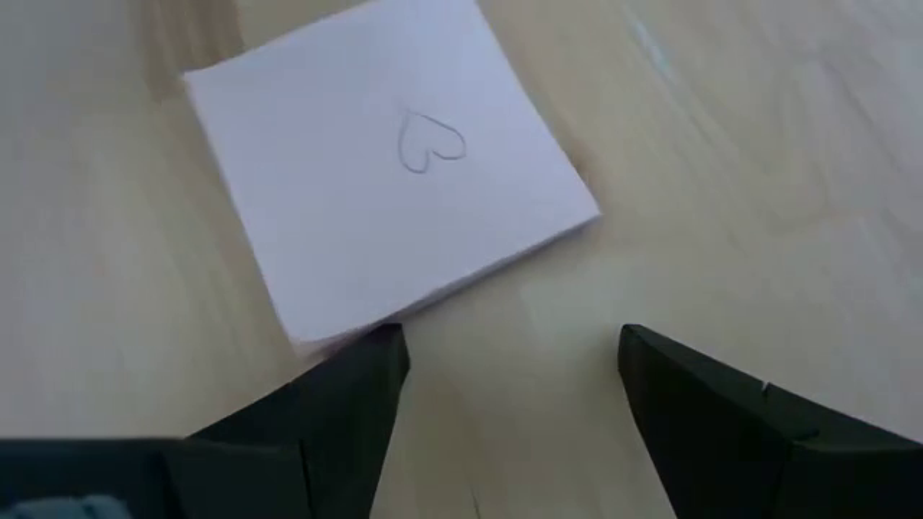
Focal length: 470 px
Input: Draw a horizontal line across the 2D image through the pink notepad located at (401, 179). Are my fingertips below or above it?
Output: The fingertips appear below the pink notepad located at (401, 179) in the 2D image.
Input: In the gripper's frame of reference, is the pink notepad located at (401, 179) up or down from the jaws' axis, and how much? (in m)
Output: Looks like 0.036 m up.
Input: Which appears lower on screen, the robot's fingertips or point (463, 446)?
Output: Point (463, 446) is lower in the photo.
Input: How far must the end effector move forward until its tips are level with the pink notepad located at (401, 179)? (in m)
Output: It's 0.010 m.
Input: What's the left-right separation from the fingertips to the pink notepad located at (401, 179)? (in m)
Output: Approximately 0.025 m to the left.
